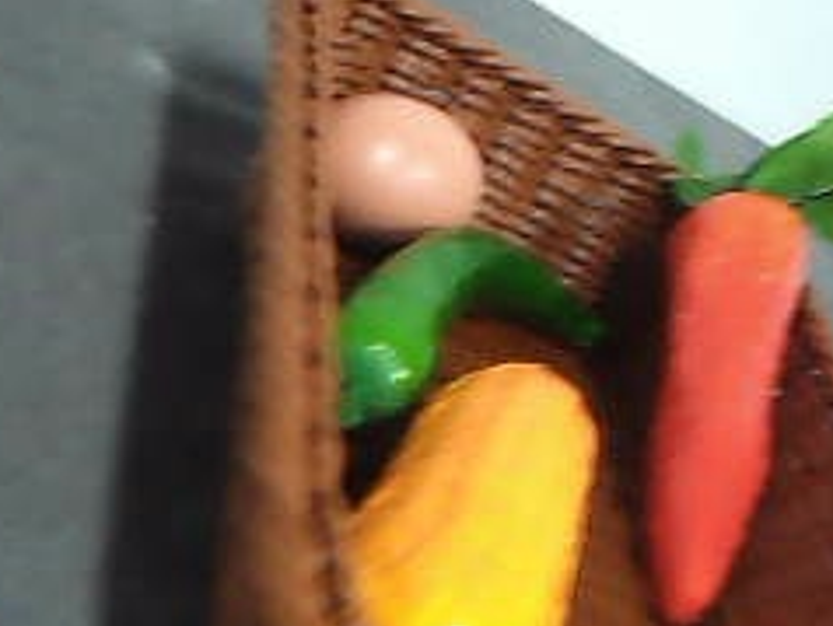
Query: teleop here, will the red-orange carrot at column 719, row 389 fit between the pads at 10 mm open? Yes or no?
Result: no
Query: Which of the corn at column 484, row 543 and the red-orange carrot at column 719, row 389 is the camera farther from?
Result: The red-orange carrot is farther.
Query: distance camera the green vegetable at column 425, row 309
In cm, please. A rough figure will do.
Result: 38 cm.
